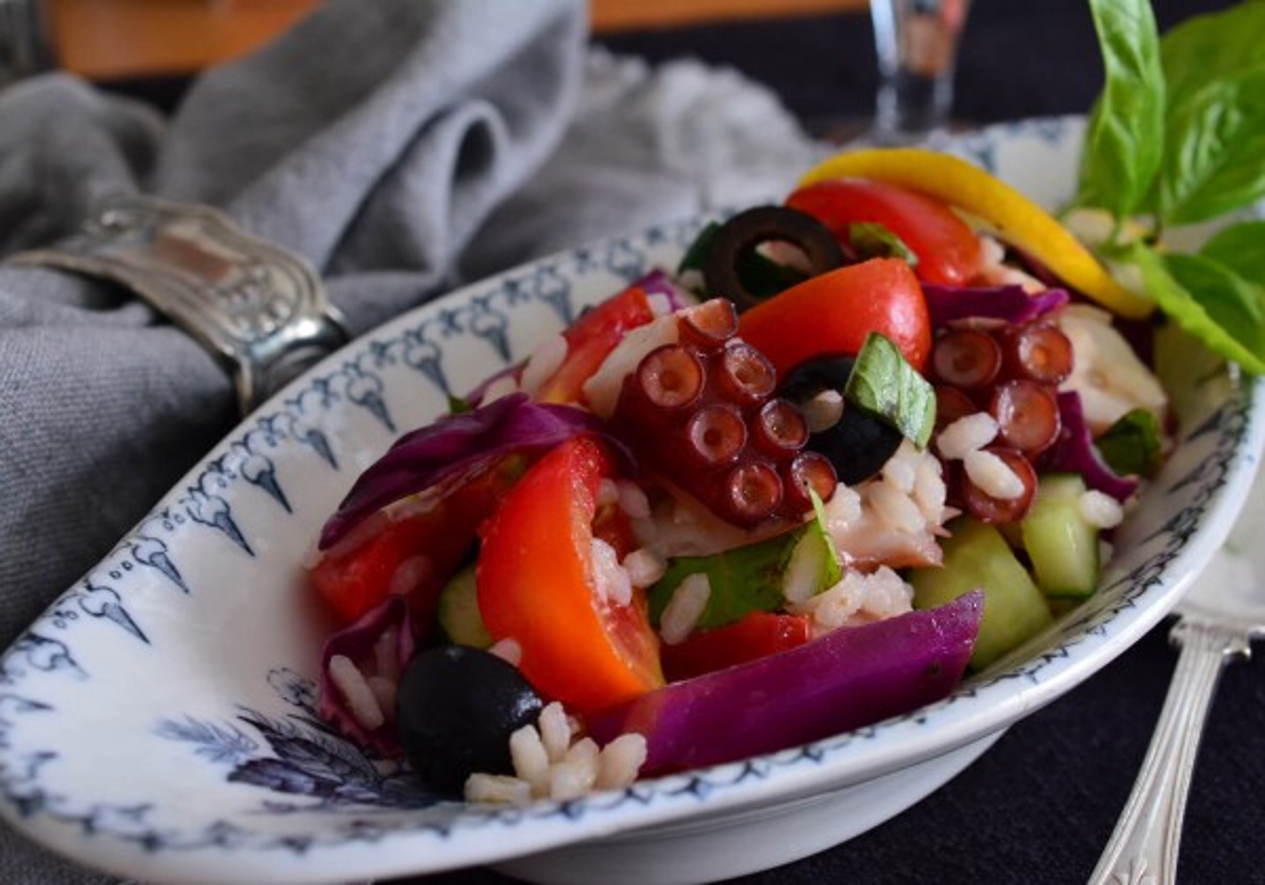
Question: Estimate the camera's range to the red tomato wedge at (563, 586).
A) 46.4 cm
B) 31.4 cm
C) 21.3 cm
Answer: B) 31.4 cm

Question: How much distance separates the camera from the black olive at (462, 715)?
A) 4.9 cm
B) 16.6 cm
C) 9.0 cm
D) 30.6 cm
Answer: D) 30.6 cm

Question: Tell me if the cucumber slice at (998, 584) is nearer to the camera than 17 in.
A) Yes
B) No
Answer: A) Yes

